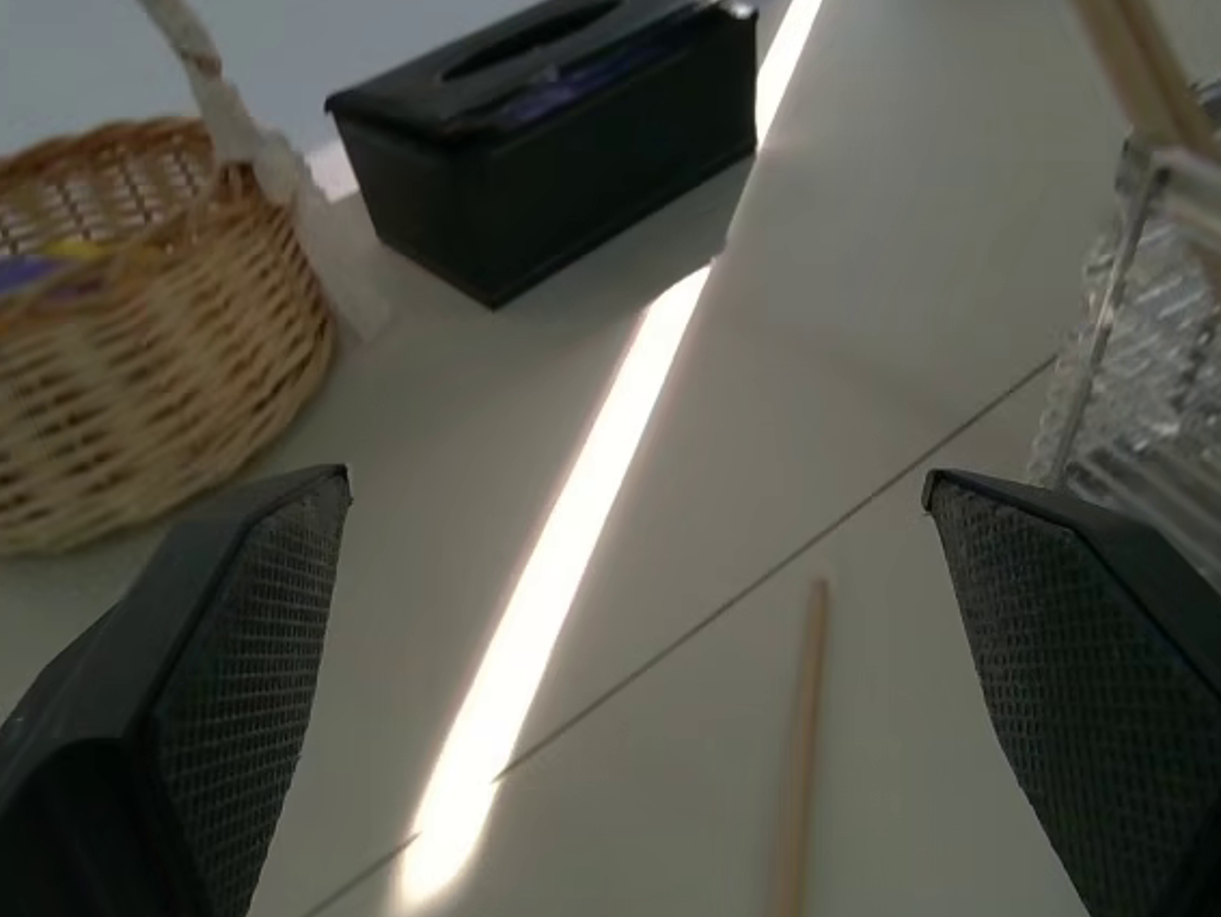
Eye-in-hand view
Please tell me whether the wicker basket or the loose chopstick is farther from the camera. The wicker basket.
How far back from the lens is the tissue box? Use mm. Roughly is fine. 405 millimetres.
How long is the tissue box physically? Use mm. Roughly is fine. 230 millimetres.
